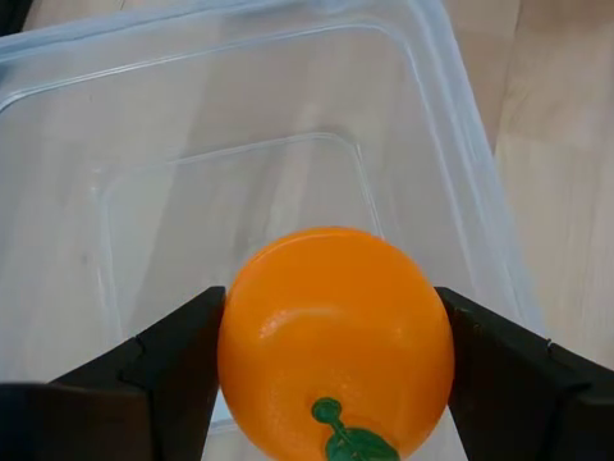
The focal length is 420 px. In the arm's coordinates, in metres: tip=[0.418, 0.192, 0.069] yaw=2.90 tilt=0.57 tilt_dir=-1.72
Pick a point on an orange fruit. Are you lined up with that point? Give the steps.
Orange fruit: pixel (335, 345)
Spot straight below the gripper: (331, 307)
Offset right in the picture ≈ -0.001 m
Offset up in the picture ≈ -0.008 m
Picture right, in the arm's axes = (cos(yaw), sin(yaw)) = (cos(2.90), sin(2.90)) = (-0.971, 0.239)
Picture up, in the arm's axes = (-sin(yaw), cos(yaw)) = (-0.239, -0.971)
Move = offset right · picture right + offset up · picture up = -0.001 · (-0.971, 0.239) + (-0.008) · (-0.239, -0.971) = (0.003, 0.008) m
New position = tip + move = (0.418, 0.192) + (0.003, 0.008) = (0.421, 0.200) m
Distance to move = √(0.003² + 0.008²) = 0.009 m
Lined up (within 0.02 m)? 0.009 < 0.02, so yes
